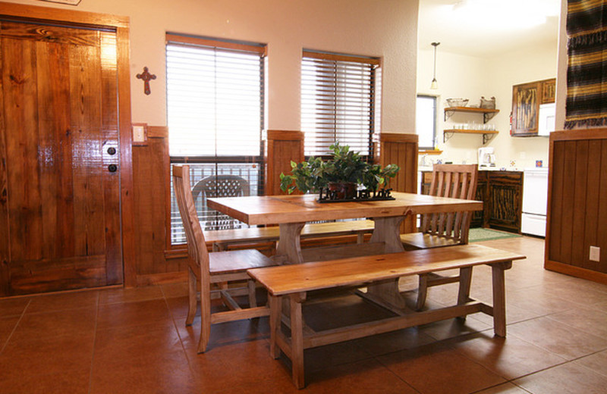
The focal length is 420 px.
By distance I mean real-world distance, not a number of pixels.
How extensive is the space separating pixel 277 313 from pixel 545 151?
18.5 ft

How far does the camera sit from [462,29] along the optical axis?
18.0ft

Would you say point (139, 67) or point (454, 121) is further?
point (454, 121)

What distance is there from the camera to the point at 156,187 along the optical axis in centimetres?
336

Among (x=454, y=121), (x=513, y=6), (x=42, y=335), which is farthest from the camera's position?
(x=454, y=121)

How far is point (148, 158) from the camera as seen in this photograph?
10.8ft

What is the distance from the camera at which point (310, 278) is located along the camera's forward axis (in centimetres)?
192

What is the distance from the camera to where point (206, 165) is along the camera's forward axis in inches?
140

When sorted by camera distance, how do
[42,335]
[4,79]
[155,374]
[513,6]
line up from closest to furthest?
1. [155,374]
2. [42,335]
3. [4,79]
4. [513,6]

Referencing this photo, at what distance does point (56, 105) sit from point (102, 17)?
0.74 meters

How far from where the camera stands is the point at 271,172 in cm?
372

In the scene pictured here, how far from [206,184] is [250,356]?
1770 mm

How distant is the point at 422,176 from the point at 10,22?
4.89 m

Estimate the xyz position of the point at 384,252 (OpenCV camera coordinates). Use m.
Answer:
(0.54, 0.37, 2.79)

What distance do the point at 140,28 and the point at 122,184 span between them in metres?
1.21

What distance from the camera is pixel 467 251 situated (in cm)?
251

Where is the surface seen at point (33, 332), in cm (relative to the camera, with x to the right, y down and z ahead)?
(-159, 80, 246)

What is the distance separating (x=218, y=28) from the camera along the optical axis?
11.3 ft

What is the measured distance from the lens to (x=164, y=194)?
133 inches

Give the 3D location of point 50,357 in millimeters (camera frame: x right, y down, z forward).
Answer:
(-1308, 829, 2162)

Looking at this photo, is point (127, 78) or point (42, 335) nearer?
point (42, 335)

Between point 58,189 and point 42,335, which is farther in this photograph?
point 58,189

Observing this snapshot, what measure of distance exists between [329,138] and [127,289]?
7.33 feet
